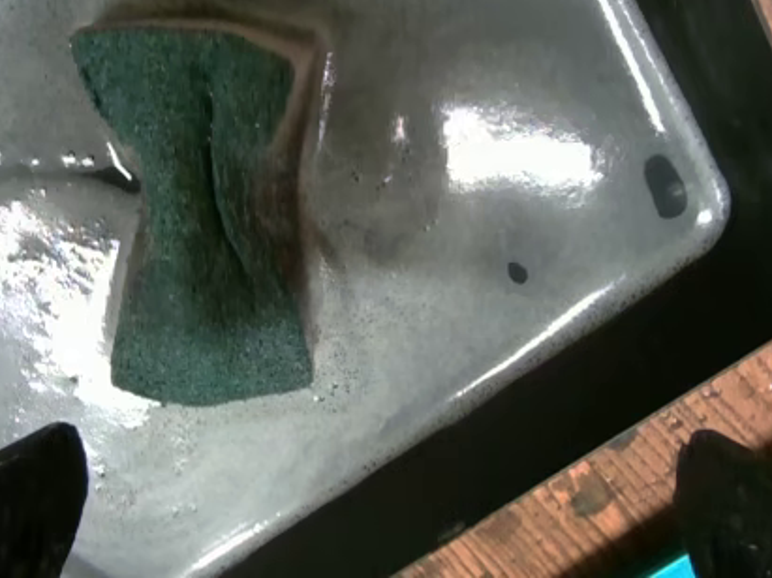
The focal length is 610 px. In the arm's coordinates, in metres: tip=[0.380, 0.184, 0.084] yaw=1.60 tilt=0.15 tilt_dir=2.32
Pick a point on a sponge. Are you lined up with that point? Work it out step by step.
Sponge: at (194, 81)
Spot straight below the gripper: (344, 259)
Offset right in the image ≈ -0.031 m
Offset up in the image ≈ 0.052 m
Image right, in the arm's axes = (cos(yaw), sin(yaw)) = (cos(1.60), sin(1.60)) = (-0.029, 1.000)
Image up, in the arm's axes = (-sin(yaw), cos(yaw)) = (-1.000, -0.029)
Move = offset right * image right + offset up * image up = -0.031 * (-0.029, 1.000) + 0.052 * (-1.000, -0.029) = (-0.051, -0.033) m
New position = tip + move = (0.380, 0.184) + (-0.051, -0.033) = (0.329, 0.151) m
Length of the move = sqrt((-0.051)^2 + (-0.033)^2) = 0.061 m
Lined up (within 0.02 m)? 0.061 >= 0.02, so no
